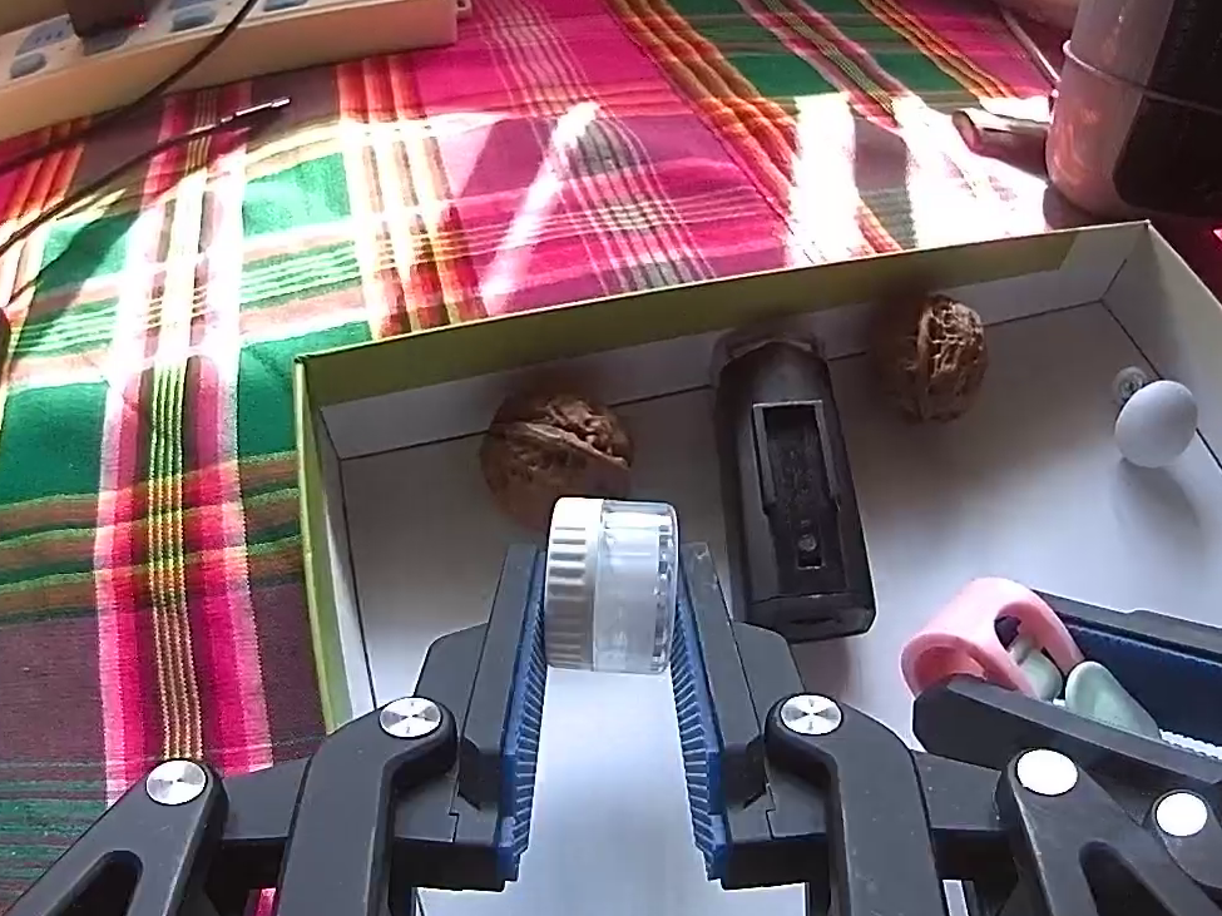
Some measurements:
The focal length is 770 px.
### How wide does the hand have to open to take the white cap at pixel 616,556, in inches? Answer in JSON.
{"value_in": 0.7}

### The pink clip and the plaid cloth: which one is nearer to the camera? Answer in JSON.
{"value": "pink clip"}

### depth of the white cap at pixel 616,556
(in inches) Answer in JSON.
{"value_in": 4.2}

